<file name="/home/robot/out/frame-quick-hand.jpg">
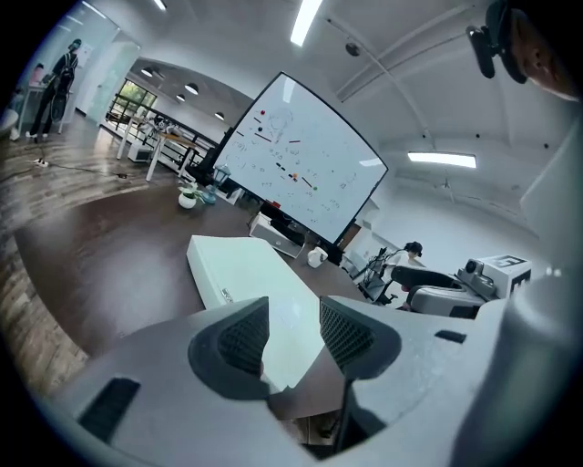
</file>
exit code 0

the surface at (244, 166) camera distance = 0.88 metres
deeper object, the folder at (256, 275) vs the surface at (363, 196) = the surface at (363, 196)
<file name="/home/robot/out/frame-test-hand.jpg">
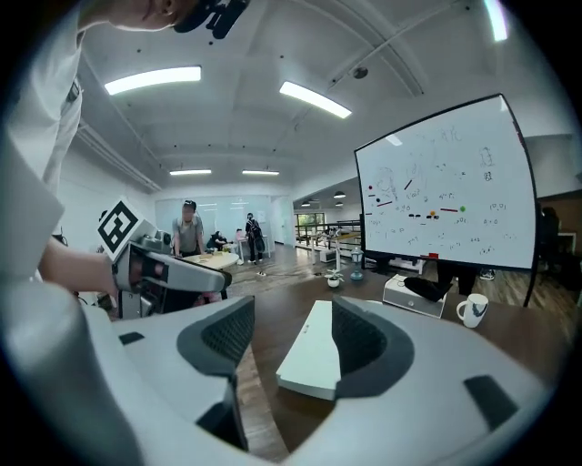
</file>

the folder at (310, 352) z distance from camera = 0.25 metres
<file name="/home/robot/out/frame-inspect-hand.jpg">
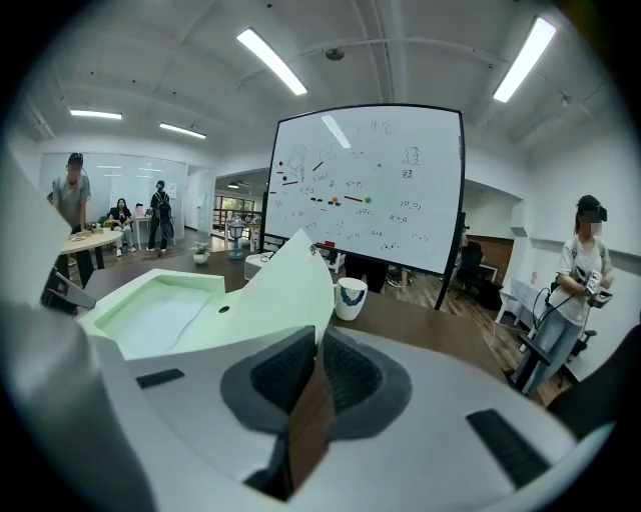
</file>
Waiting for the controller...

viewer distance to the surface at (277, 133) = 0.92 metres
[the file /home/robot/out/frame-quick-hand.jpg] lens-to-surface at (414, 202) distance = 2.87 metres
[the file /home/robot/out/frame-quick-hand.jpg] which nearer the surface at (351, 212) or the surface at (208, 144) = the surface at (351, 212)
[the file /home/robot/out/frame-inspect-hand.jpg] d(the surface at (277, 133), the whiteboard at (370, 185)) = 0.82 metres
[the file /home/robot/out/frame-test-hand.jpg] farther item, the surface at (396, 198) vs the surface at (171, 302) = the surface at (396, 198)
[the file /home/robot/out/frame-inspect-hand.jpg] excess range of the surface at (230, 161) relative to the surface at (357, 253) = 3.13 metres
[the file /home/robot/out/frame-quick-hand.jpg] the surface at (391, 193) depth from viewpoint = 3.54 metres
